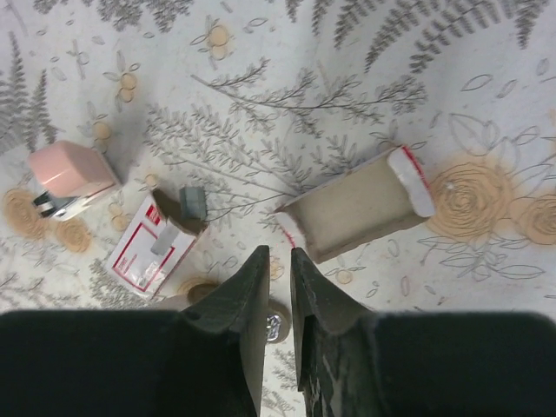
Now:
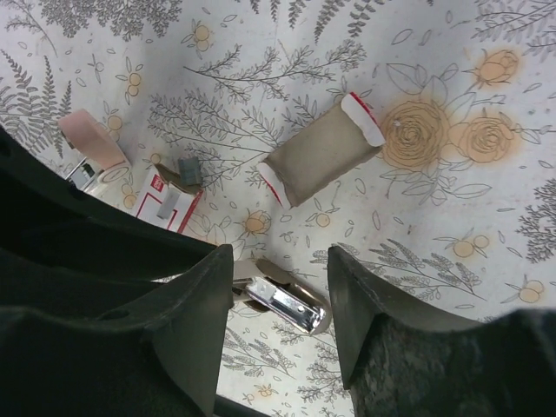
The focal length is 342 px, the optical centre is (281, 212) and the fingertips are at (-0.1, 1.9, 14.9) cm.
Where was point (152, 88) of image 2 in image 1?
[150, 96]
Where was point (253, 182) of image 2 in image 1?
[267, 225]
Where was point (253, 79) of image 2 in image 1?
[279, 105]
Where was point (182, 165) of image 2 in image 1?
[183, 194]
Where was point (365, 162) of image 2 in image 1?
[406, 227]
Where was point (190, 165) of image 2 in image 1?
[193, 195]
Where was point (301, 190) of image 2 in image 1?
[325, 244]
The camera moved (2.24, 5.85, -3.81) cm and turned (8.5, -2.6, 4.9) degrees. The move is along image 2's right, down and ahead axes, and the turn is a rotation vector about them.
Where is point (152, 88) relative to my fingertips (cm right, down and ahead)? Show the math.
Same point in image 1: (150, 96)
Lens distortion: small
With the camera's turn undone = (150, 96) rotated by (-8.5, 2.6, -4.9) degrees = (165, 162)
Shift in y = 162 − 88 = 74 px
Pixels from centre = 162 − 212 = -50 px
Depth = (focal length × move down − pixels from centre × move ahead) / shift = (342 × 5.85 − (-50) × (-3.81)) / 74 = (2000.7 − 190.5) / 74 = 1810.2 / 74 = 24.5 cm
Right of the camera = (x − centre x) × depth / focal length = (152 − 281) × 24.5 / 342 = -9.2 cm
Down from the camera = (y − centre y) × depth / focal length = (88 − 212) × 24.5 / 342 = -8.9 cm
Offset = (right, down, depth) − fingertips = (-9.2, -8.9, 24.5) − (-0.1, 1.9, 14.9) = (-9.1, -10.8, 9.6) cm
Is that point where the fingertips would close? no
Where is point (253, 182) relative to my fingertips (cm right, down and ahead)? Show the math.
Same point in image 1: (267, 225)
Lens distortion: small
With the camera's turn undone = (267, 225) rotated by (-8.5, 2.6, -4.9) degrees = (286, 277)
Shift in y = 277 − 182 = 95 px
Pixels from centre = 277 − 212 = 65 px
Depth = (focal length × move down − pixels from centre × move ahead) / shift = (342 × 5.85 − 65 × (-3.81)) / 95 = (2000.7 − (-247.65)) / 95 = 2248.35 / 95 = 23.7 cm
Right of the camera = (x − centre x) × depth / focal length = (253 − 281) × 23.7 / 342 = -1.9 cm
Down from the camera = (y − centre y) × depth / focal length = (182 − 212) × 23.7 / 342 = -2.1 cm
Offset = (right, down, depth) − fingertips = (-1.9, -2.1, 23.7) − (-0.1, 1.9, 14.9) = (-1.8, -4.0, 8.8) cm
Is that point where the fingertips would close? no
